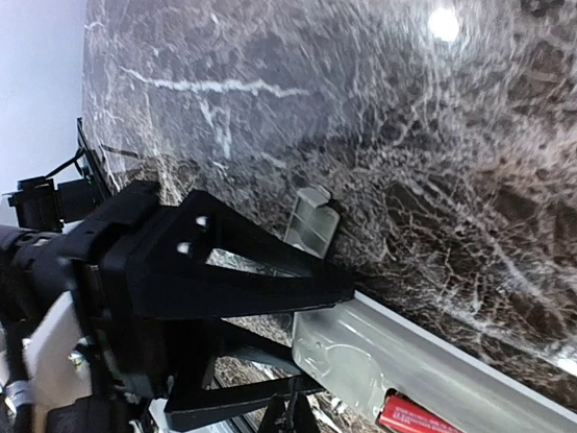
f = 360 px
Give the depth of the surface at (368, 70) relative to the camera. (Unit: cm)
11.4 cm
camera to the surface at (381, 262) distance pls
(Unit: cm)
12.8 cm
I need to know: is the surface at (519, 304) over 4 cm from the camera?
Yes
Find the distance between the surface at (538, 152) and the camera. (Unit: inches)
3.1 in
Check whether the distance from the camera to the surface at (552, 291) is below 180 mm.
Yes
